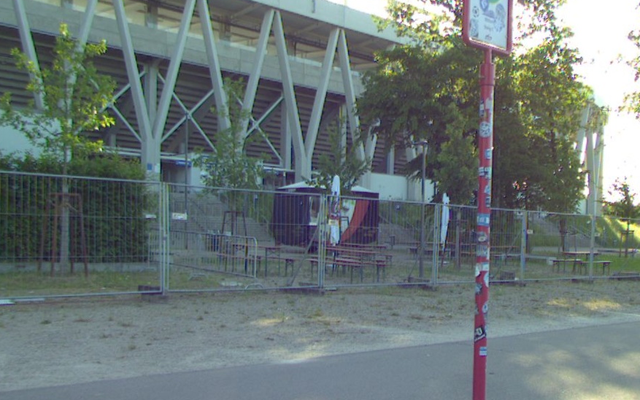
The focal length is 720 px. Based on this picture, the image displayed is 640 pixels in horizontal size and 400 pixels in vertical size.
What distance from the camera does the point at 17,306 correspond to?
10749 millimetres

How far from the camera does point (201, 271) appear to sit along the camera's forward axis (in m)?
18.4

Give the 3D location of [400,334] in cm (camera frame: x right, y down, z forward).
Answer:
(106, 171, 941)

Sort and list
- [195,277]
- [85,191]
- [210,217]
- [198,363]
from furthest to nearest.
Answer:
[210,217] → [85,191] → [195,277] → [198,363]

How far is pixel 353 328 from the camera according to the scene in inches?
377

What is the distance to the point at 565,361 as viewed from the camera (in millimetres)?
7836

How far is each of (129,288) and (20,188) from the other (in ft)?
15.9

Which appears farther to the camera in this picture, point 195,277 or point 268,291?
point 195,277

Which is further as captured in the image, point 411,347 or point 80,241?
point 80,241

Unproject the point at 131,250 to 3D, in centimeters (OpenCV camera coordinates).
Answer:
(-479, 126, 1846)

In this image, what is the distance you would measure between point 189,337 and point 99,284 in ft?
20.7

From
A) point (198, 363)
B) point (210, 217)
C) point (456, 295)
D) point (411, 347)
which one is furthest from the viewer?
point (210, 217)

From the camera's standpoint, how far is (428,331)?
384 inches

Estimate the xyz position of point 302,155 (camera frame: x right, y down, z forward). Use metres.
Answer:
(-1.65, -3.96, 68.88)

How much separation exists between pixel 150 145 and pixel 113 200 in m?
41.6

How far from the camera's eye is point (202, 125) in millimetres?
80765

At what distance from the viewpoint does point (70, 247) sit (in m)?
17.4

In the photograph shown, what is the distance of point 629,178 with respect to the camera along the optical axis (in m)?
46.5

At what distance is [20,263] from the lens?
16.4 meters

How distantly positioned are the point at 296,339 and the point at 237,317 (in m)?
1.84

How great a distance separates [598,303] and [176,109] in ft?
218

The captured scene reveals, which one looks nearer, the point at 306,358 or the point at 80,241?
the point at 306,358

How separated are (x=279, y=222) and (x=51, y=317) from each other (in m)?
24.7
